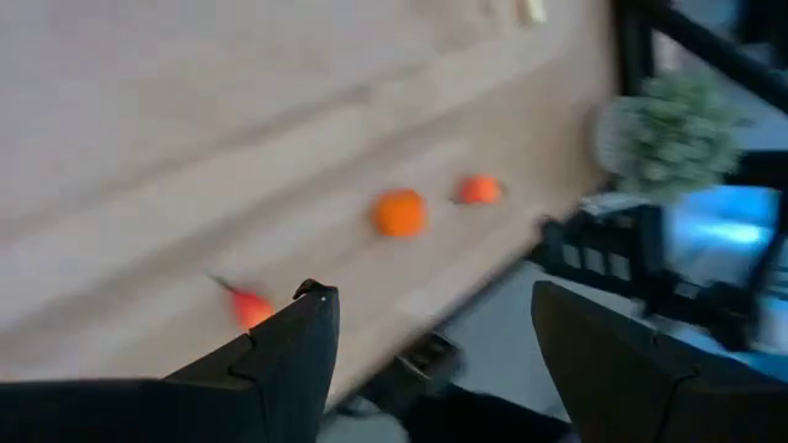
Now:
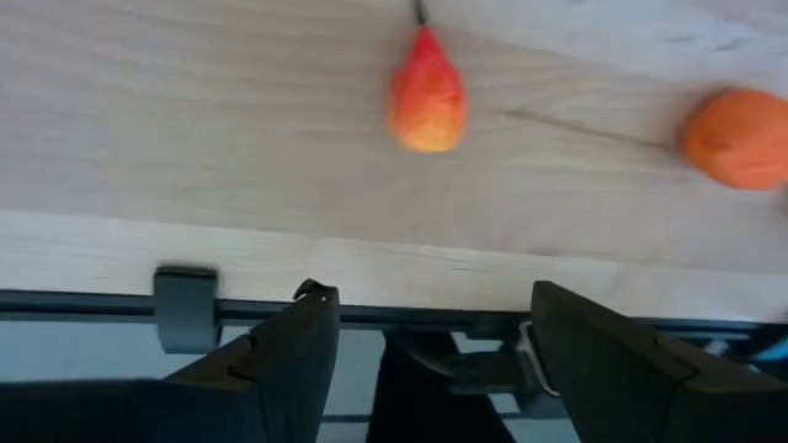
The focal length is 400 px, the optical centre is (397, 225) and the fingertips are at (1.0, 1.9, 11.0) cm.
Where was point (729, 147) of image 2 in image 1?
[392, 223]
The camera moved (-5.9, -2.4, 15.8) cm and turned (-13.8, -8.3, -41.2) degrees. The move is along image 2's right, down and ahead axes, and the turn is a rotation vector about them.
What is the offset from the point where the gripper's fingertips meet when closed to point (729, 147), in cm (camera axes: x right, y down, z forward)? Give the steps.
Same point in image 1: (392, 223)
Lens distortion: small
Corrected for the turn = (392, 223) rotated by (13.8, 8.3, 41.2) degrees = (483, 150)
Parallax in x = 483 - 729 = -246 px
Pixels from centre = 483 - 397 = 86 px
Depth = (focal length * move right - pixels from centre * move ahead) / parallax = (400 * (-5.9) - 86 * 15.8) / (-246) = (-2360 - 1358.8) / (-246) = -3718.8 / (-246) = 15.1 cm
Right of the camera: about 12.7 cm
Down from the camera: about -3.0 cm
From the fingertips = (right, down, depth) - fingertips = (12.7, -3.0, 15.1) - (1.0, 1.9, 11.0) = (11.7, -4.9, 4.1) cm
Between the fingers? no
